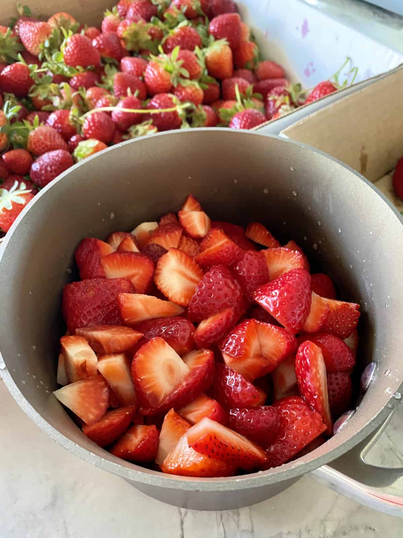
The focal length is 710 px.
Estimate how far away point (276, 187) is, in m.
0.387
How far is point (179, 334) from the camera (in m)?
0.338
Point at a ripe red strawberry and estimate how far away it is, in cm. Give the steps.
Position in the image: (313, 380)
Edges: (303, 343), (327, 434)
Span in the image = sqrt((327 - 303)**2 + (434 - 343)**2) = 94 px
Physical span ~ 4.3 cm
Distance from the camera = focal length * physical span / span in the image = 710 * 4.3 / 94 = 32.5 cm
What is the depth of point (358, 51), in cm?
53.0
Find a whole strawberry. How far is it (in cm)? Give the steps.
Position in the image: (50, 166)
Edges: (31, 179), (69, 153)
Span in the image = sqrt((69 - 31)**2 + (179 - 153)**2) = 46 px
Physical span ~ 2.9 cm
Distance from the camera = focal length * physical span / span in the image = 710 * 2.9 / 46 = 44.8 cm
